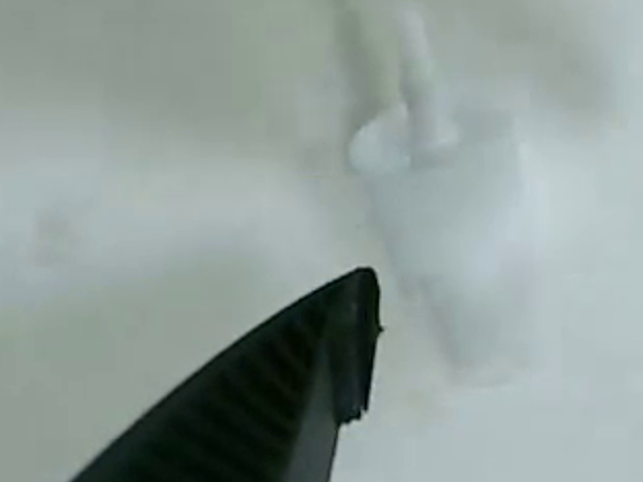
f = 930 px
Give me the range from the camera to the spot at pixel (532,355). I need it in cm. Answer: 15.7 cm
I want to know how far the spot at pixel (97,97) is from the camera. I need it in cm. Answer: 13.6 cm
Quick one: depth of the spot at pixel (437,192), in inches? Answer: 5.7 in
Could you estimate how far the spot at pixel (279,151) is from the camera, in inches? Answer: 5.5 in
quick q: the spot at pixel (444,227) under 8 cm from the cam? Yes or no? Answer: No
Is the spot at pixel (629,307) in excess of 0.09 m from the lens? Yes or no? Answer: Yes
